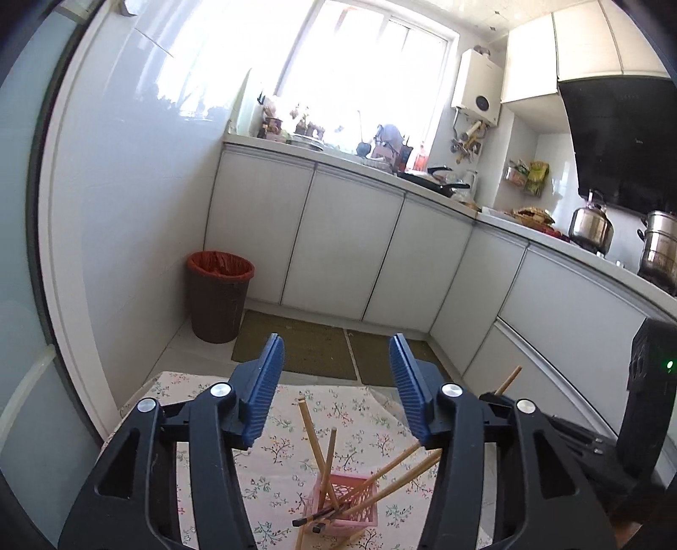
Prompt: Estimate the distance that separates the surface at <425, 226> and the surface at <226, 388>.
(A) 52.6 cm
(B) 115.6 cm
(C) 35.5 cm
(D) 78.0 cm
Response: B

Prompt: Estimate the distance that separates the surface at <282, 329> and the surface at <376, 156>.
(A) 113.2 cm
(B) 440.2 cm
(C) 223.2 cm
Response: A

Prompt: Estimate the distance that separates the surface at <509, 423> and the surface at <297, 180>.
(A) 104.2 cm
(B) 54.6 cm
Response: A

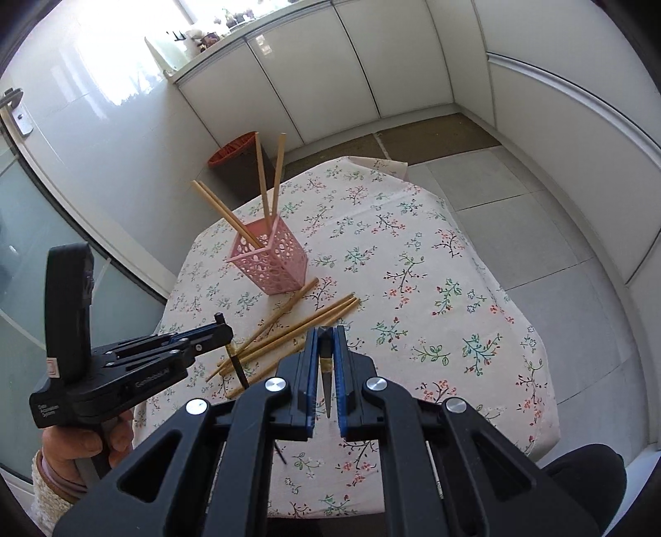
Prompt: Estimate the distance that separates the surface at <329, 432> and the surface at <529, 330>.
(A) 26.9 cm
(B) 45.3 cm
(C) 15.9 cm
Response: A

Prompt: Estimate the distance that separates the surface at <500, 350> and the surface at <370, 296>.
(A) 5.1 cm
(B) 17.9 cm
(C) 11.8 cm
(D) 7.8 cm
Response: B

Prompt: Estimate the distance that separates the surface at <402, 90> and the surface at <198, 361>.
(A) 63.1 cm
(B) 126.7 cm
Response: B

